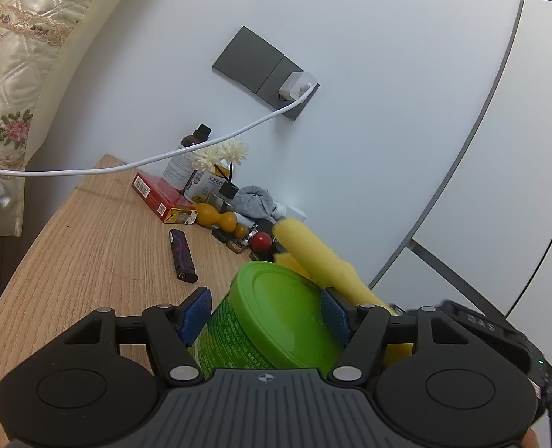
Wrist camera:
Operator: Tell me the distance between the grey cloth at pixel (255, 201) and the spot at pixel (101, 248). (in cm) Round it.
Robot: 27
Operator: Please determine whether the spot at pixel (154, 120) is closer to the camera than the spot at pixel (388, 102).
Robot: Yes.
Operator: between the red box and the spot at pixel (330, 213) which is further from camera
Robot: spot at pixel (330, 213)
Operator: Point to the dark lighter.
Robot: (183, 254)
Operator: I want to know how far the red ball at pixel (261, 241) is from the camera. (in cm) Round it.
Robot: 40
